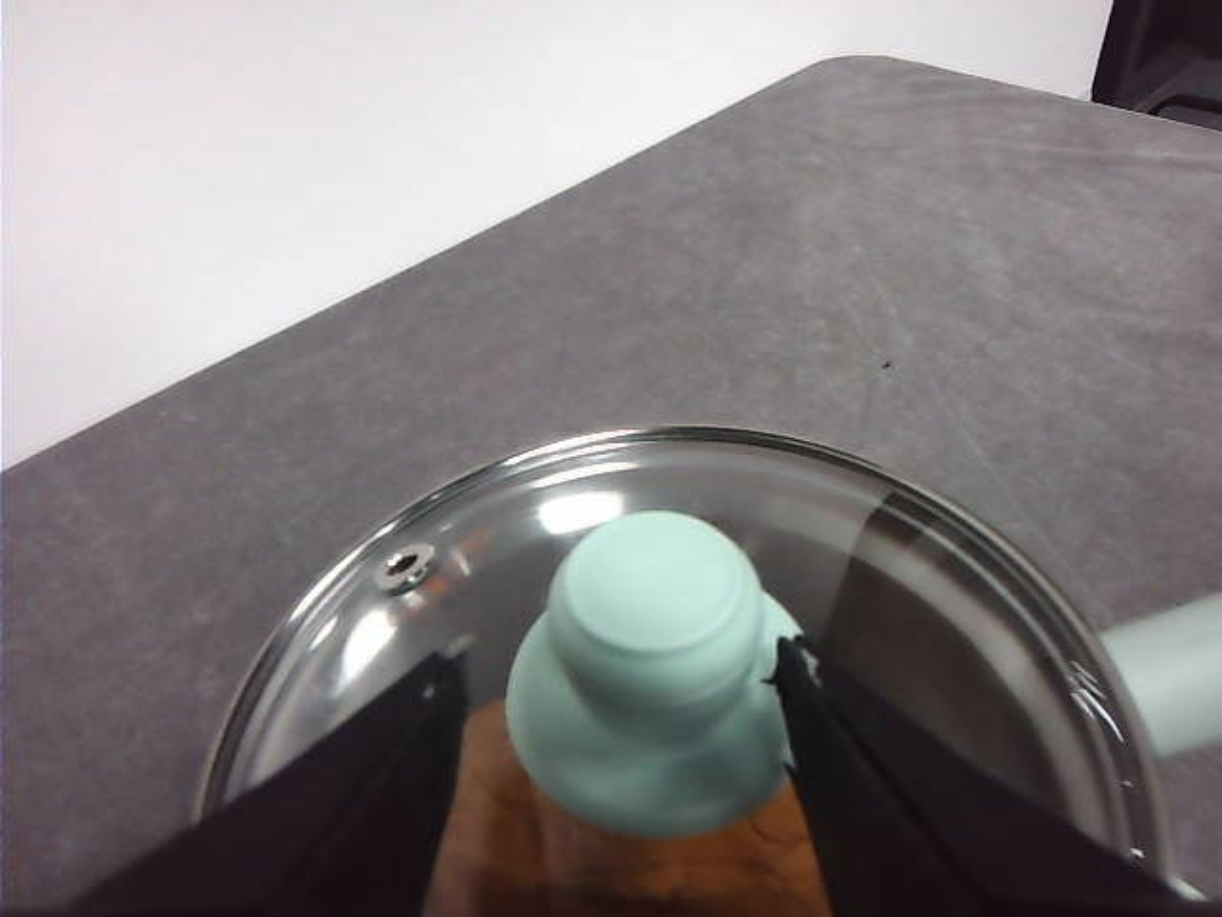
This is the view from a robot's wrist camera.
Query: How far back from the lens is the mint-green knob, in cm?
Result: 11.5cm
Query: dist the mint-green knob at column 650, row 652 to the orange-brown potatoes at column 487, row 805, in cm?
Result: 5.8cm
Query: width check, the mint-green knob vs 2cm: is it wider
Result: yes
